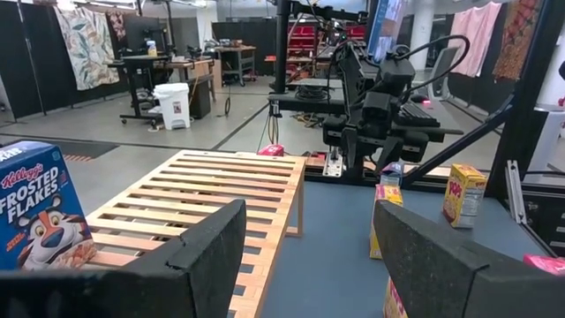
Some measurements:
Swinging the camera left or right: which one points it more at the yellow box seen at (x=387, y=193)?
Right.

Which side edge of the image, left or right, would the yellow box seen at (x=387, y=193) reach if pushed sideways along the longest route out?
Left.

